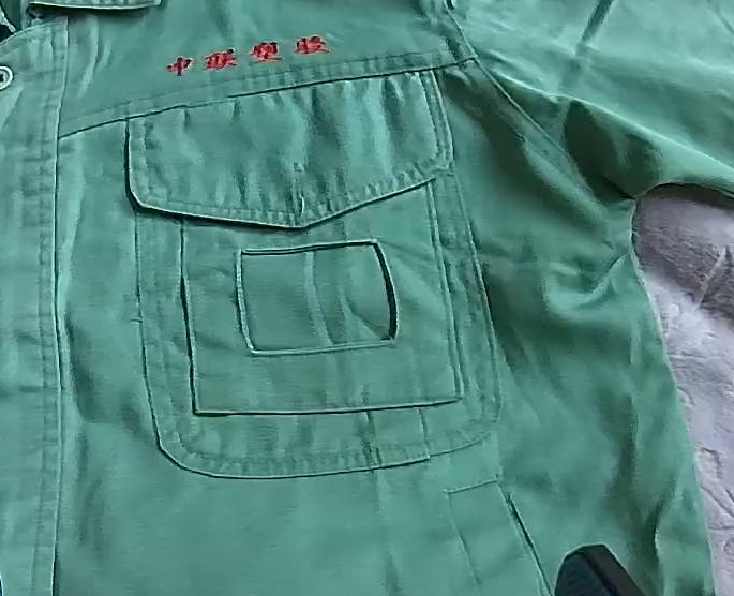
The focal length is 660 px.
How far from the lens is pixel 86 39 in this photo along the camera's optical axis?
0.27 meters

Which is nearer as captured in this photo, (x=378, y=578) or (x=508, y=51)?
(x=378, y=578)

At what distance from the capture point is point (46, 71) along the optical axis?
0.27m

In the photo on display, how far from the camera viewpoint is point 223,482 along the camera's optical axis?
22.6 cm

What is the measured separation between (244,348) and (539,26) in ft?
0.65

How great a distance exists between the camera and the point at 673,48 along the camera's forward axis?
0.28m

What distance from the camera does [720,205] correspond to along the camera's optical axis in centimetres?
27.3

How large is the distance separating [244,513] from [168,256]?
104mm

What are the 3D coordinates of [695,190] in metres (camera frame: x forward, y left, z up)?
(0.273, -0.152, 0.052)

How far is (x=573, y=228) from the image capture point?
259 millimetres

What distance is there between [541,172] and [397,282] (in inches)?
3.04

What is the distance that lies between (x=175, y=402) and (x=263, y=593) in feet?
0.26

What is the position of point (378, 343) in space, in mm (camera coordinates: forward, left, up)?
(247, -4, -17)

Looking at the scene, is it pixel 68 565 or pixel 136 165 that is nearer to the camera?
pixel 68 565

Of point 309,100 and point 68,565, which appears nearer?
point 68,565

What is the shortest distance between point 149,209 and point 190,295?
0.133ft

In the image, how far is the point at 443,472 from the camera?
9.14 inches

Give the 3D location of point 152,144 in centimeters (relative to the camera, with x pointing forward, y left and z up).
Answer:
(25.8, 8.7, 6.5)

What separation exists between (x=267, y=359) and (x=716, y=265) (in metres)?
0.20

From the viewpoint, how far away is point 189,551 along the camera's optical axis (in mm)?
214

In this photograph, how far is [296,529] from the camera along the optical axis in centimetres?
22.1
